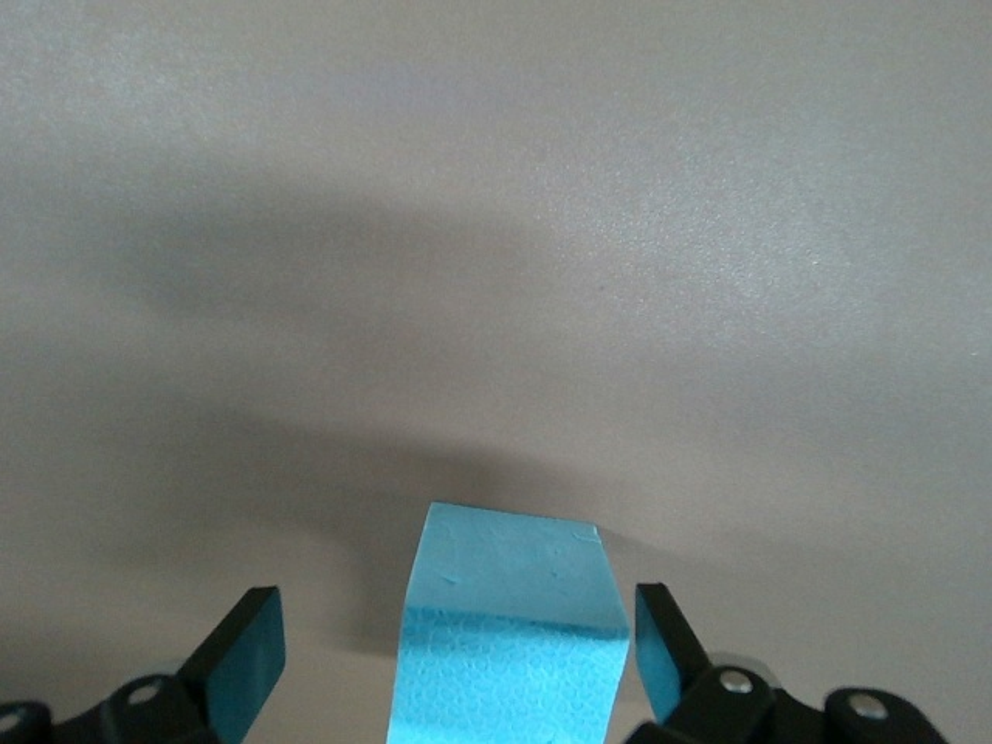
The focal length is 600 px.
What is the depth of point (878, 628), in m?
0.22
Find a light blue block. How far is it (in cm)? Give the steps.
Pixel: (515, 639)
Edges: (404, 621), (627, 650)
Apparent span = √((627 - 404)² + (650 - 621)²) = 225 px
Real span ≈ 5.6 cm
Distance = focal length · real span / apparent span = 600 · 5.6 / 225 = 14.9 cm
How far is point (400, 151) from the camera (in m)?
0.18
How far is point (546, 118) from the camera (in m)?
0.18
